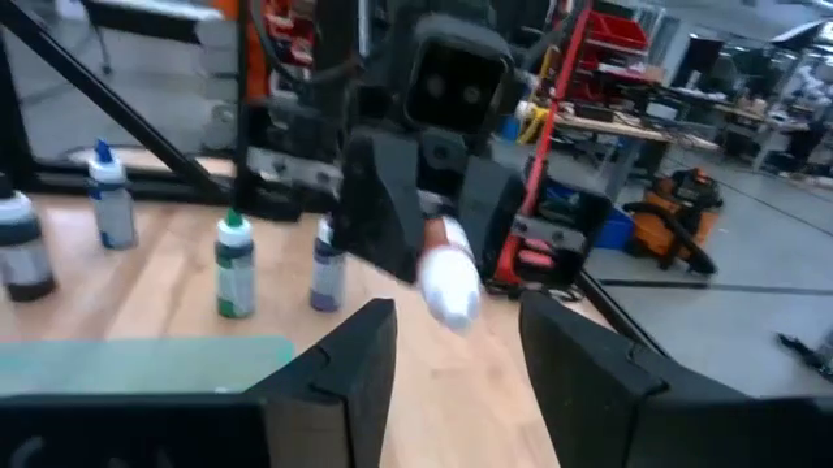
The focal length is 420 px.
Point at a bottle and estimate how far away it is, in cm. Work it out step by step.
Position in the image: (236, 246)
Edge pixels: (217, 264), (253, 263)
Span in the image = √((253 − 217)² + (264 − 263)²) = 36 px
Physical span ≈ 3.0 cm
Distance = focal length × physical span / span in the image = 420 × 3.0 / 36 = 35.0 cm
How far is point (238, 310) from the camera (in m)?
0.39
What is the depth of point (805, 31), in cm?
431.4
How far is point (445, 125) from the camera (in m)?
0.22
